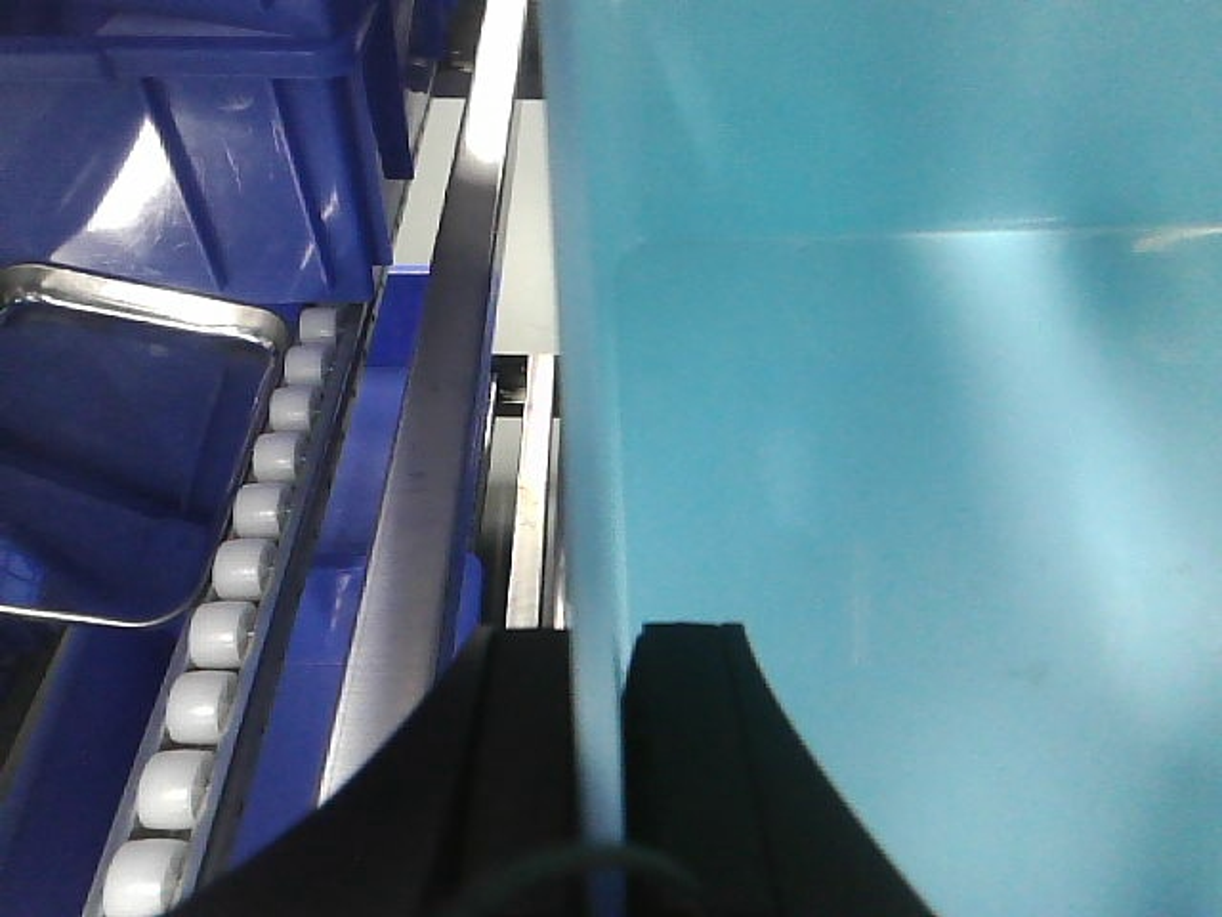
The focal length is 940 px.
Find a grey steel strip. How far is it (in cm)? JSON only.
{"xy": [401, 639], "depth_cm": 38.9}
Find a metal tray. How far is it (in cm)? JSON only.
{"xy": [134, 383], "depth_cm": 53.7}
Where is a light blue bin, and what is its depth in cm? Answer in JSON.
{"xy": [892, 249], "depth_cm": 23.3}
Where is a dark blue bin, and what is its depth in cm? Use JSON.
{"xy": [214, 161], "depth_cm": 49.7}
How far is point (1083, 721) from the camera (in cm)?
20.4
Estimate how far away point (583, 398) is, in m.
0.122
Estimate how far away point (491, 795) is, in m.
0.080
